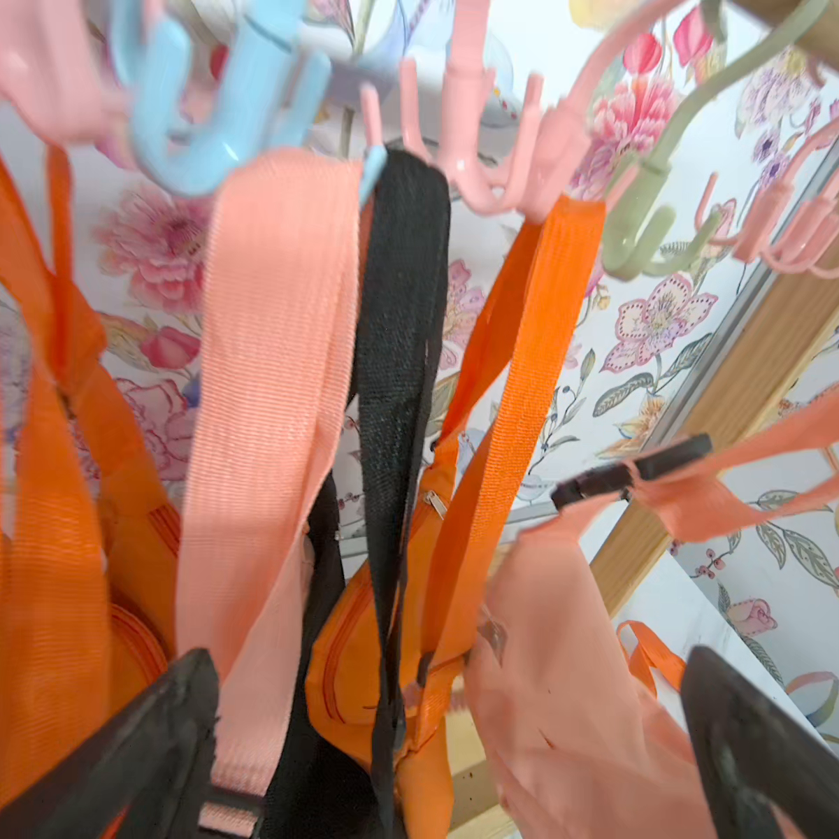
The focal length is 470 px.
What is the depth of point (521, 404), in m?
0.198
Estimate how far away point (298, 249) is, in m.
0.126
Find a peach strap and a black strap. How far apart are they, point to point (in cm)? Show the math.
Peach strap: at (279, 304), depth: about 12.8 cm
Black strap: at (405, 284), depth: about 14.6 cm
Gap across the image: about 3.4 cm
Depth gap = 14.6 - 12.8 = 1.8 cm
Distance = sqrt(gap across the image^2 + depth gap^2) = sqrt(3.4^2 + 1.8^2) = 3.8 cm
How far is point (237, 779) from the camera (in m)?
0.200
